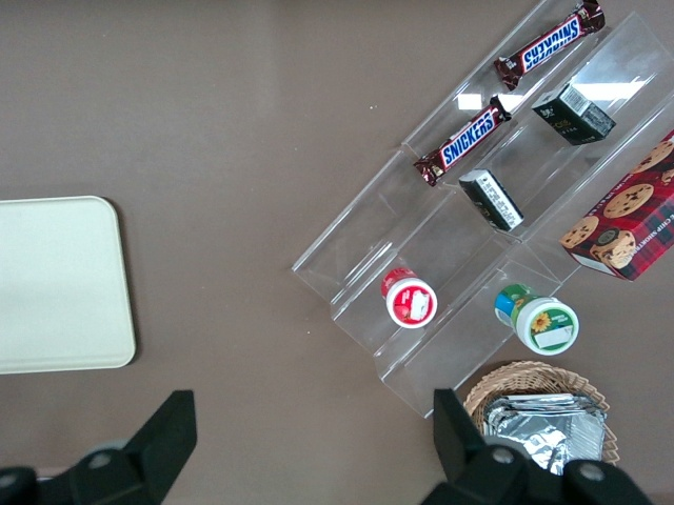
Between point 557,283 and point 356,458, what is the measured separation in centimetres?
40.3

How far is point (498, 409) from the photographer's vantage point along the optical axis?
595 mm

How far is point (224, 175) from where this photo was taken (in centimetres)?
59.4

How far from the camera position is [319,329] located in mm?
628

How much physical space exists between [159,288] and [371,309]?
1.034ft

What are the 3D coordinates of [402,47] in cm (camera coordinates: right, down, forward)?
(8.0, -27.1, 56.3)

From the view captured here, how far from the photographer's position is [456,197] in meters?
0.584

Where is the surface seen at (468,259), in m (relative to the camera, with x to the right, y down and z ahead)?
(0.180, 0.014, 0.604)

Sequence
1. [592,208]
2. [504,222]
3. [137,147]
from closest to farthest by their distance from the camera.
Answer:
1. [504,222]
2. [592,208]
3. [137,147]

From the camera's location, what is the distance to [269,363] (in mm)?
637

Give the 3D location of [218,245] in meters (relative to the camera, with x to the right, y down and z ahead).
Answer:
(-0.183, -0.005, 0.610)

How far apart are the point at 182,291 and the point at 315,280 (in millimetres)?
199

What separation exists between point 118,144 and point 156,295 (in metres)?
0.221

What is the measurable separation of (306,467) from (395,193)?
1.485 ft

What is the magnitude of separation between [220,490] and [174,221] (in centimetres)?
43.5

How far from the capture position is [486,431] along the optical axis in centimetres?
60.0

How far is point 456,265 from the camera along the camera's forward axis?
1.988 feet

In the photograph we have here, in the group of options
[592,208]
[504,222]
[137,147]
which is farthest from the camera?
[137,147]

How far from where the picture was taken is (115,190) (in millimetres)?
600

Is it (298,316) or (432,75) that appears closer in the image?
(432,75)

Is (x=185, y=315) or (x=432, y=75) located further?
(x=185, y=315)

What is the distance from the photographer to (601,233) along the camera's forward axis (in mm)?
423
